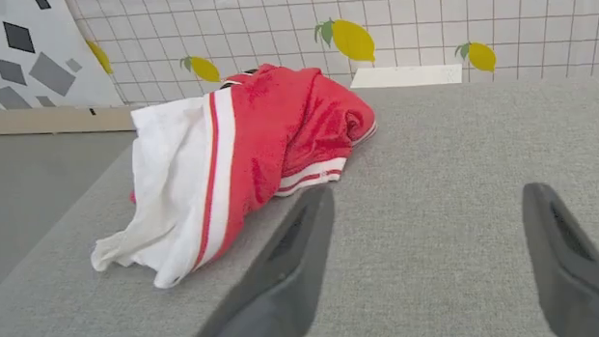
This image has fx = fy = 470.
Measured from the camera, the farther of the garment at (x=237, y=159) and the spot at pixel (x=554, y=39) is the spot at pixel (x=554, y=39).
From the camera's viewpoint, the closer of the spot at pixel (x=62, y=52) and the spot at pixel (x=503, y=60) is the spot at pixel (x=503, y=60).
The camera sees the spot at pixel (x=299, y=226) at a depth of 3.8 in.
Along the camera's viewing axis, the spot at pixel (x=3, y=232) is 44.0 in out.
